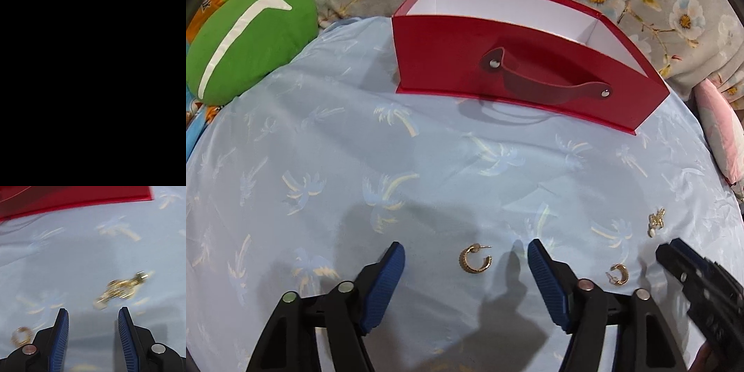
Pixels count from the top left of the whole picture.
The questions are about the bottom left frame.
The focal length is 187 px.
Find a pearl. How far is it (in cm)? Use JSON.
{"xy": [121, 290], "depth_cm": 15.4}
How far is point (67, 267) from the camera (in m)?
0.184
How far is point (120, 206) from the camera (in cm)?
23.2
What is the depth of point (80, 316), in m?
0.147
